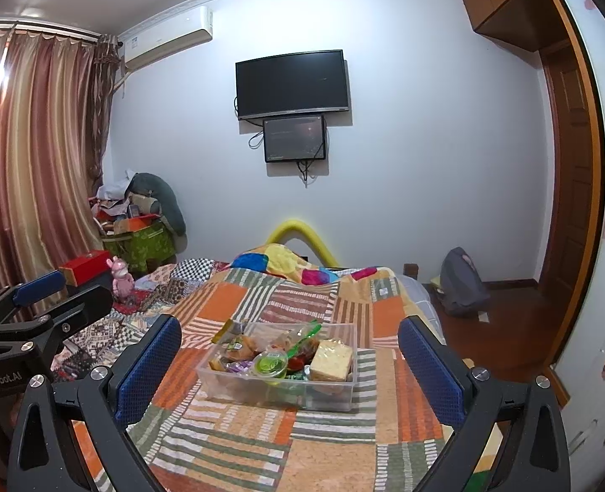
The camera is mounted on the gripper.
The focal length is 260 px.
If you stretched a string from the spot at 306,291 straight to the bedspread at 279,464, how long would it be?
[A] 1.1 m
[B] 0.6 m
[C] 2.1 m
[B]
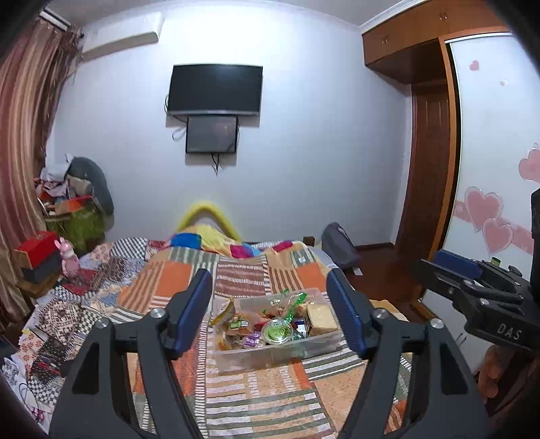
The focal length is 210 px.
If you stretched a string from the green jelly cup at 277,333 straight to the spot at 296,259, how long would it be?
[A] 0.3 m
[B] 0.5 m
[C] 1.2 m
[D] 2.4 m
[B]
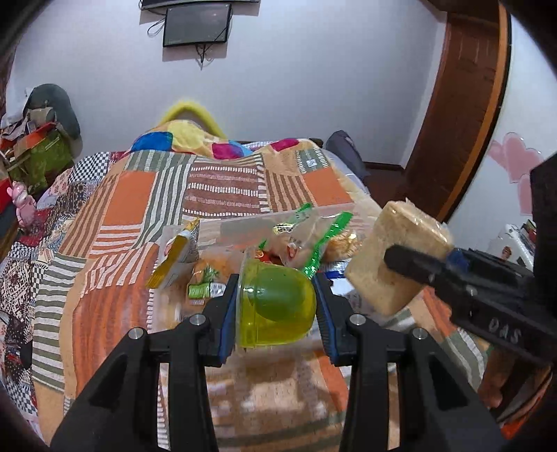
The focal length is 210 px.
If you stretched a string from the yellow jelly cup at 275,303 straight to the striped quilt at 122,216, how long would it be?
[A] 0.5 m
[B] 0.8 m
[A]
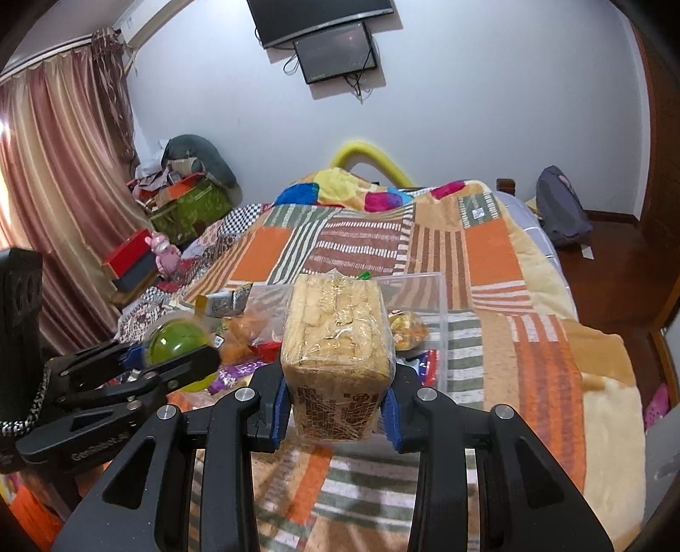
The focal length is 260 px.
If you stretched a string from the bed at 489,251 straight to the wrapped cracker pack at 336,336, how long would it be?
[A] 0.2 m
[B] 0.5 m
[B]
